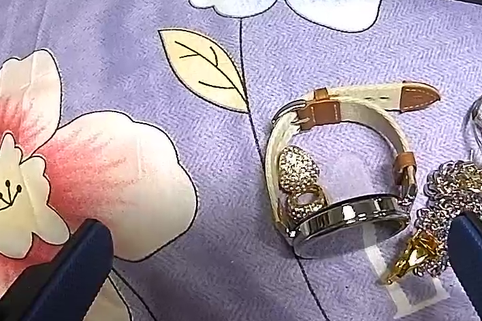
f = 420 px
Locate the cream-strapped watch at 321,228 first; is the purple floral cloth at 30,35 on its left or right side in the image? Left
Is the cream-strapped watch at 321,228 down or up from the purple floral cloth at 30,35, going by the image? Down
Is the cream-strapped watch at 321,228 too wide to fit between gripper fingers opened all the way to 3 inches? Nope
